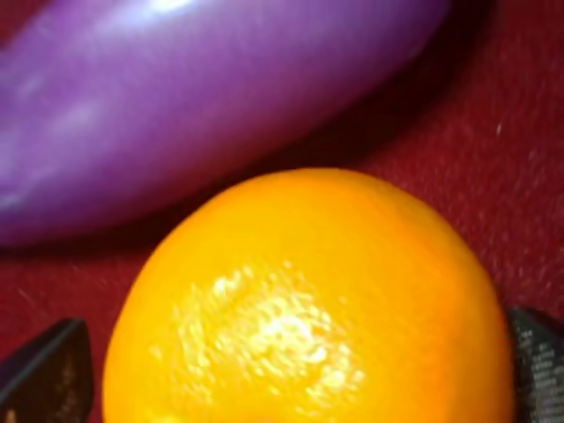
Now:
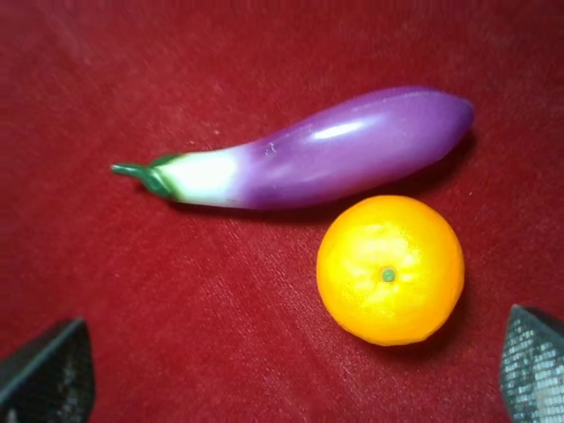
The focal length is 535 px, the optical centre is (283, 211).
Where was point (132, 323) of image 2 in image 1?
out of view
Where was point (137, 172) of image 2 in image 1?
out of view
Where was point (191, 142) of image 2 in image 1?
out of view
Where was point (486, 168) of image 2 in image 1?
[529, 63]
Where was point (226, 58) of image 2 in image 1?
out of view
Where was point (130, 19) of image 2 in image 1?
out of view
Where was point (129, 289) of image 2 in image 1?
out of view
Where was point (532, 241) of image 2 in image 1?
out of view
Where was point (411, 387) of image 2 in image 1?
out of view
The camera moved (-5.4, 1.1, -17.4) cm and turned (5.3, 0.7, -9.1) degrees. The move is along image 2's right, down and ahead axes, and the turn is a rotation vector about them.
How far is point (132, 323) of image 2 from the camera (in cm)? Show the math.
Same point in image 1: out of view, so can't triangulate
Depth ≈ 33.7 cm
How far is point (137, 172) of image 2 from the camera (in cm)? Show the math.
Same point in image 1: out of view, so can't triangulate
Depth ≈ 31.1 cm
